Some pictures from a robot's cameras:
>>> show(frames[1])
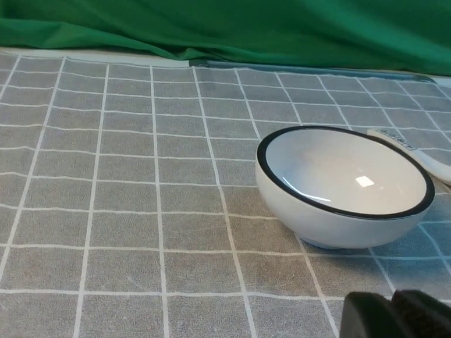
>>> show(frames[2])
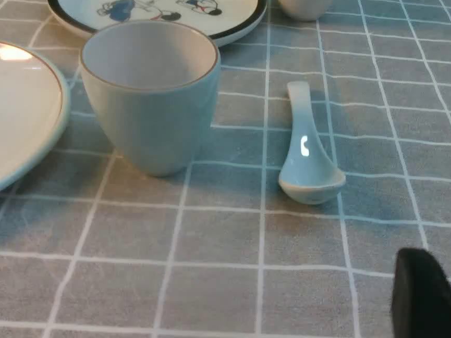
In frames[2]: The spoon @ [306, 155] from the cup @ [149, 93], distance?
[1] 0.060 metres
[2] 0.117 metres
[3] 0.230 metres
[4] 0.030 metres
[2] 0.117 metres
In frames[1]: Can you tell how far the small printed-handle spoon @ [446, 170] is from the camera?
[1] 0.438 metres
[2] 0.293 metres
[1] 0.438 metres
